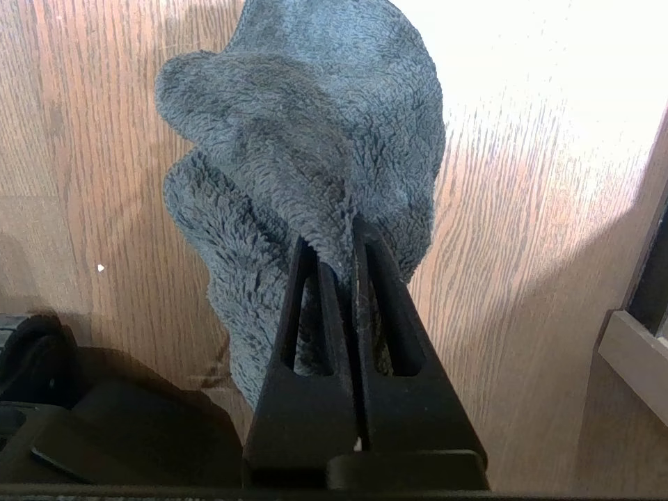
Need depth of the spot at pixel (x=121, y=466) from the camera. ~35.3 cm
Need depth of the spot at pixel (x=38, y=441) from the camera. ~31.5 cm
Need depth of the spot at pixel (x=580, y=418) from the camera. ~61.6 cm
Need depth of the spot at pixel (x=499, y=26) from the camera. ~41.1 cm
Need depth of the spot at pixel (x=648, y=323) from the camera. ~50.0 cm
